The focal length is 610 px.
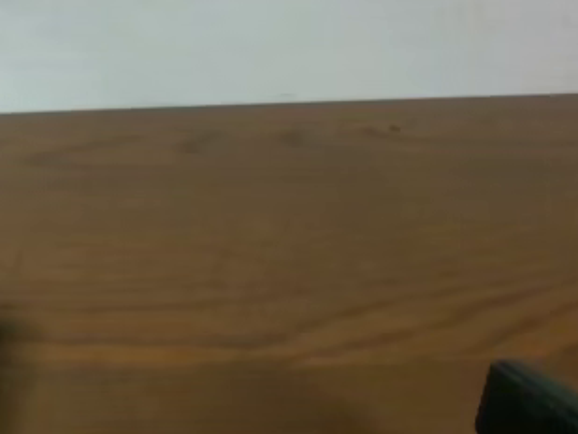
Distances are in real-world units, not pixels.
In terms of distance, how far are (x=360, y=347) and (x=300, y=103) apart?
332mm

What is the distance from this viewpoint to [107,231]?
41.8 cm

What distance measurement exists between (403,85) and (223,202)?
0.267 metres

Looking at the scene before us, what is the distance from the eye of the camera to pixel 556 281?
403mm

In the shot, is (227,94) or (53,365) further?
(227,94)

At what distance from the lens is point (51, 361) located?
0.314 meters

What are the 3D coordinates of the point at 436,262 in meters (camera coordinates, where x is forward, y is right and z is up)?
(0.412, 0.092, -0.029)

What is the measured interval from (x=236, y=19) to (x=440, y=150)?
8.63 inches

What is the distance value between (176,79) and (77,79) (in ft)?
0.323

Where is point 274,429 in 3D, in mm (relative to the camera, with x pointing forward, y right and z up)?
(294, -8, -100)

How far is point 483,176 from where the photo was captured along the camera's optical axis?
51.1 cm

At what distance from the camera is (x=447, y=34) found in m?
0.608

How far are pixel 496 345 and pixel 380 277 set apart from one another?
2.96 inches

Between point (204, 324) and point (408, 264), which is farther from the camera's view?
point (408, 264)

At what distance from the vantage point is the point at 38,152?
0.509m

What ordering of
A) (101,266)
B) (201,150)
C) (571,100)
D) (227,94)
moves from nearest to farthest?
1. (101,266)
2. (201,150)
3. (227,94)
4. (571,100)

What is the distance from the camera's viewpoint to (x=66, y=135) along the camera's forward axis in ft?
1.769

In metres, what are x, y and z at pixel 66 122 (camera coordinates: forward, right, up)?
(0.562, -0.217, 0.092)

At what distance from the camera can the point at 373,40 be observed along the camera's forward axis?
0.599 meters

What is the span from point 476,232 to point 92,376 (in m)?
0.275

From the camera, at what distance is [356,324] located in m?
0.359

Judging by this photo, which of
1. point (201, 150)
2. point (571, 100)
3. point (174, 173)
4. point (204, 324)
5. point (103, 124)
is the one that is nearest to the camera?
point (204, 324)

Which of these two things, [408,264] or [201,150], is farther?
[201,150]
